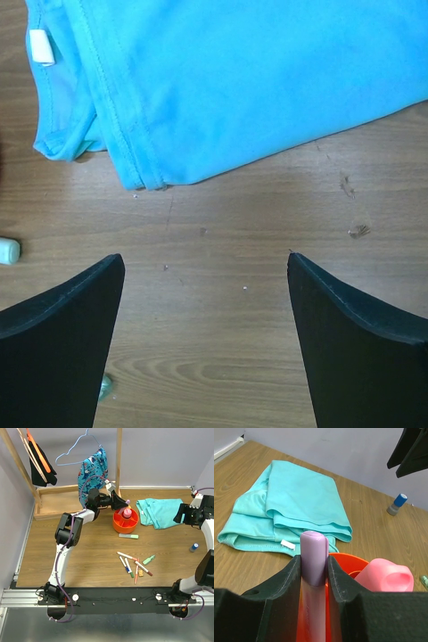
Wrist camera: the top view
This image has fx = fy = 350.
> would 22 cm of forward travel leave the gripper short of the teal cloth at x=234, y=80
no
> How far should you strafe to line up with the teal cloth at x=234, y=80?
0.019 m to the right
